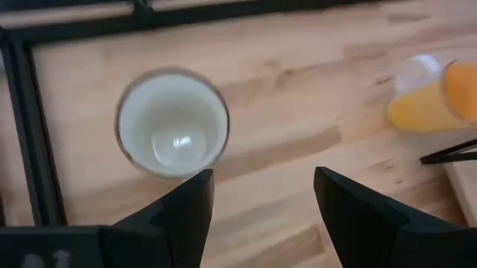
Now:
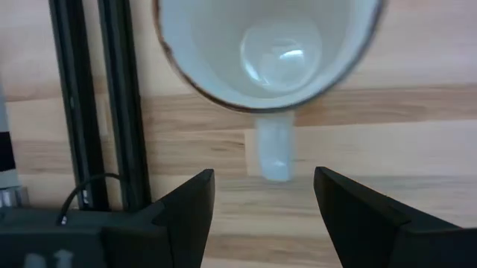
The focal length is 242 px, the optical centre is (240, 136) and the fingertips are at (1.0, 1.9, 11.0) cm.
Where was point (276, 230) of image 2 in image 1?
out of view
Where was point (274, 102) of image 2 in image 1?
[183, 170]
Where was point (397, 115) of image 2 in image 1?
[254, 167]
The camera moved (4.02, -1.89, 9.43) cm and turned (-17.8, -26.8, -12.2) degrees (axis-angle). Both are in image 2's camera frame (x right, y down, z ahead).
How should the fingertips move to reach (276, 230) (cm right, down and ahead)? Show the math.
Match in image 1: out of view, so can't triangulate
Depth ≈ 22.4 cm
Right of the camera = (x − centre x) × depth / focal length = (276 − 240) × 22.4 / 242 = 3.3 cm
Down from the camera = (y − centre y) × depth / focal length = (230 − 136) × 22.4 / 242 = 8.7 cm
From the fingertips = (right, down, depth) − fingertips = (3.3, 8.7, 22.4) − (1.0, 1.9, 11.0) = (2.3, 6.8, 11.4) cm
Between the fingers? no
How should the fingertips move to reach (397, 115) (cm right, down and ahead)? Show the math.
Match in image 1: (254, 167)
Lens distortion: small, but there's too little parallax to triangulate reliably
Depth ≈ 19.3 cm
Right of the camera ≈ 12.7 cm
Down from the camera ≈ -1.7 cm
From the fingertips = (right, down, depth) − fingertips = (12.7, -1.7, 19.3) − (1.0, 1.9, 11.0) = (11.7, -3.6, 8.3) cm
Between the fingers? no
